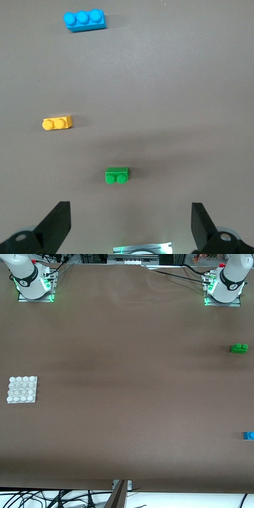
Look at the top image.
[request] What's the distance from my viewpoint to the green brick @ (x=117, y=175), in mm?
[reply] 575 mm
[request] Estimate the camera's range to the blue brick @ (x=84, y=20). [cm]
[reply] 49 cm
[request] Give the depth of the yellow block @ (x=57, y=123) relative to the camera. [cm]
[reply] 53 cm
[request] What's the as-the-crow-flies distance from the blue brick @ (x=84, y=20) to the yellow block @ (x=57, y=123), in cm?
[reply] 26 cm
